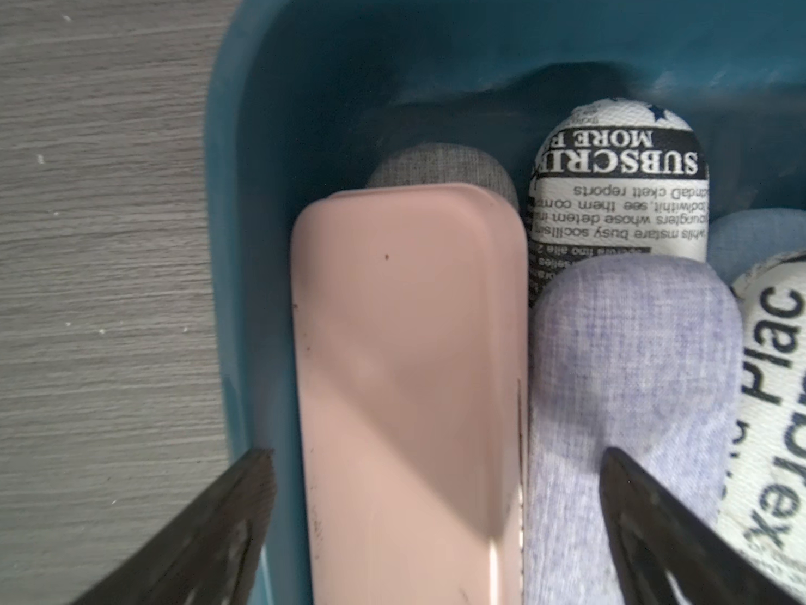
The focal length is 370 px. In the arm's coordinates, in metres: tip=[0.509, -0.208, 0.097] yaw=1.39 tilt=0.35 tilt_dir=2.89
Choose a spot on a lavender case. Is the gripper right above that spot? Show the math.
Lavender case: pixel (630, 376)
Where the gripper would land: (427, 472)
Offset right in the picture: about 0.051 m
Offset up in the picture: about 0.025 m
Picture right, in the arm's axes = (cos(yaw), sin(yaw)) = (cos(1.39), sin(1.39)) = (0.180, 0.984)
Picture up, in the arm's axes = (-sin(yaw), cos(yaw)) = (-0.984, 0.180)
Move = offset right * picture right + offset up * picture up = 0.051 * (0.180, 0.984) + 0.025 * (-0.984, 0.180) = (-0.015, 0.055) m
Target = tip + move = (0.509, -0.208) + (-0.015, 0.055) = (0.494, -0.153) m
Distance to move = sqrt((-0.015)^2 + 0.055^2) = 0.057 m
Lined up (within 0.02 m)? 0.057 >= 0.02, so no
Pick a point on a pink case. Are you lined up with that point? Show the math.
Pink case: pixel (403, 346)
Where the gripper would land: (427, 472)
Offset right in the picture: about -0.006 m
Offset up in the picture: about 0.032 m
Picture right, in the arm's axes = (cos(yaw), sin(yaw)) = (cos(1.39), sin(1.39)) = (0.180, 0.984)
Picture up, in the arm's axes = (-sin(yaw), cos(yaw)) = (-0.984, 0.180)
Move = offset right * picture right + offset up * picture up = -0.006 * (0.180, 0.984) + 0.032 * (-0.984, 0.180) = (-0.033, 0.000) m
Target = tip + move = (0.509, -0.208) + (-0.033, 0.000) = (0.476, -0.208) m
Distance to move = sqrt((-0.033)^2 + 0.000^2) = 0.033 m
Lined up (within 0.02 m)? 0.033 >= 0.02, so no
